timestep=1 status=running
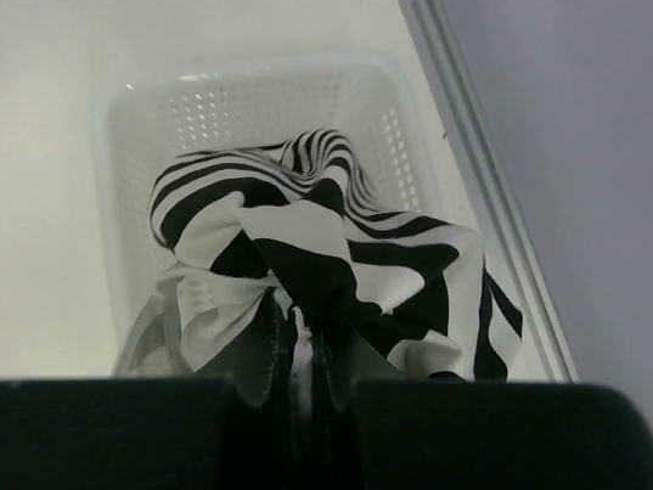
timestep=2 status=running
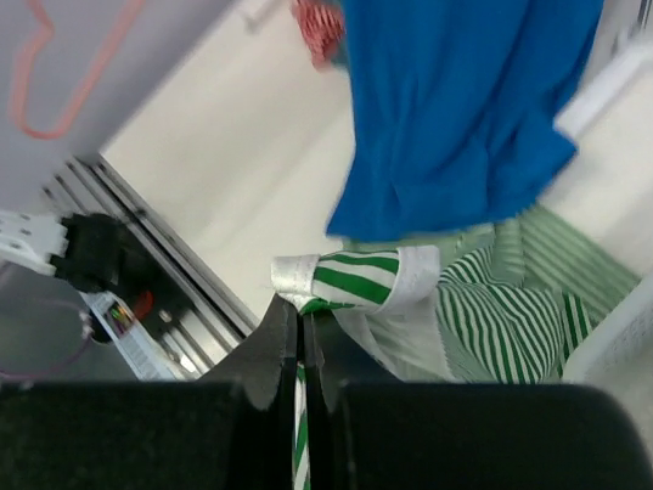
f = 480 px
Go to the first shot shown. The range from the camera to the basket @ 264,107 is 427mm.
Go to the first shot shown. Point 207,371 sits 82mm from the camera.
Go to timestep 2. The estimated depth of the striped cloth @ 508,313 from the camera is 463mm.
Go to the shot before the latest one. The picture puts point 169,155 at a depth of 446mm.
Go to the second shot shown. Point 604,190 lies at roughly 501mm from the camera.
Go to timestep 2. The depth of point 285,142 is 666mm.
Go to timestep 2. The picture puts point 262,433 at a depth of 47mm.
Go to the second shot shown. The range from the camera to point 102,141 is 833mm.
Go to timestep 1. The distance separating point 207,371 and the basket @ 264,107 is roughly 377mm.
